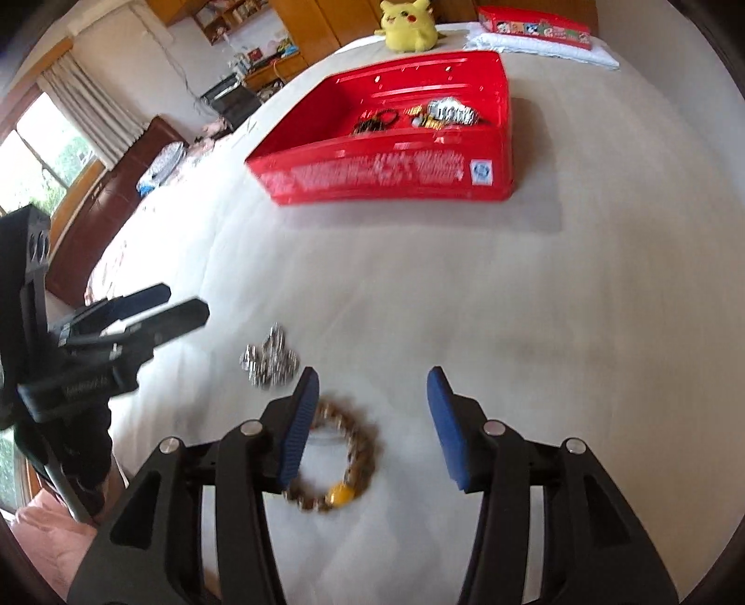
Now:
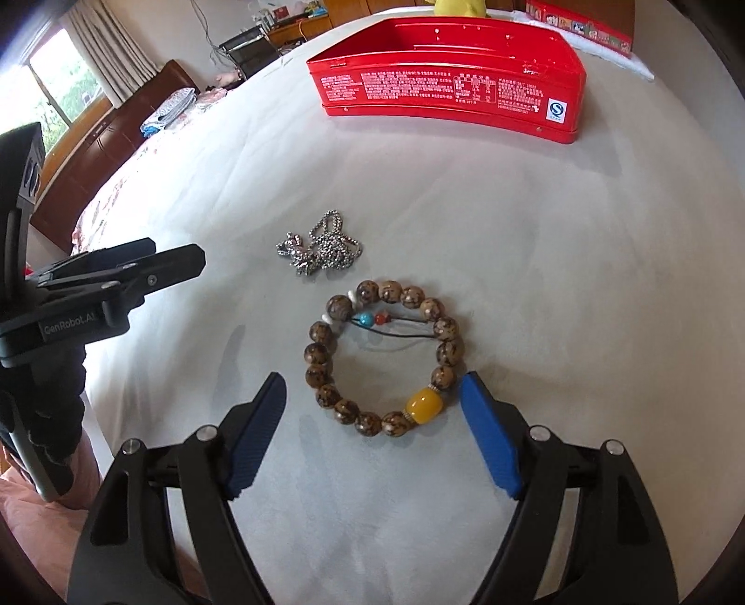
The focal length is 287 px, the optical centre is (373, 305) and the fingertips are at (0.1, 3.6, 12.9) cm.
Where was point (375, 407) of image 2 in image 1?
[310, 491]
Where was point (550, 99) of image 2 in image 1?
[473, 161]
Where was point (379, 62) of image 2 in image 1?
[304, 156]
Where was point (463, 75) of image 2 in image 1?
[380, 155]
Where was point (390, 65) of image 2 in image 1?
[313, 159]
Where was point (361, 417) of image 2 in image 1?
[299, 498]
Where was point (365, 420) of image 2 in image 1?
[301, 501]
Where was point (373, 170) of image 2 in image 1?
[309, 276]
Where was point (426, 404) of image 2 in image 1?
[341, 495]
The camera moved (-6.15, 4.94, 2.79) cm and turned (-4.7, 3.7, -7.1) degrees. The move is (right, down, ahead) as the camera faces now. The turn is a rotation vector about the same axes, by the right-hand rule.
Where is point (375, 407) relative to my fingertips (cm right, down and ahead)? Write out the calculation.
Match in image 1: (310, 491)
Lens distortion: too large to triangulate
Estimated depth: about 12.4 cm
Right of the camera: about 0.1 cm
Down from the camera: about 4.6 cm
Offset = (right, down, depth) - fingertips = (0.1, 4.6, 12.4) - (0.1, 3.6, 12.9) = (0.0, 1.0, -0.5) cm
Is that point where the fingertips would close? yes
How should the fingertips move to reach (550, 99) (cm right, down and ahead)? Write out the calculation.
Match in image 1: (473, 161)
Lens distortion: too large to triangulate
Estimated depth: about 14.0 cm
Right of the camera: about 13.2 cm
Down from the camera: about -15.3 cm
Offset = (right, down, depth) - fingertips = (13.2, -15.3, 14.0) - (0.1, 3.6, 12.9) = (13.1, -18.9, 1.1) cm
Is that point where the fingertips would close? no
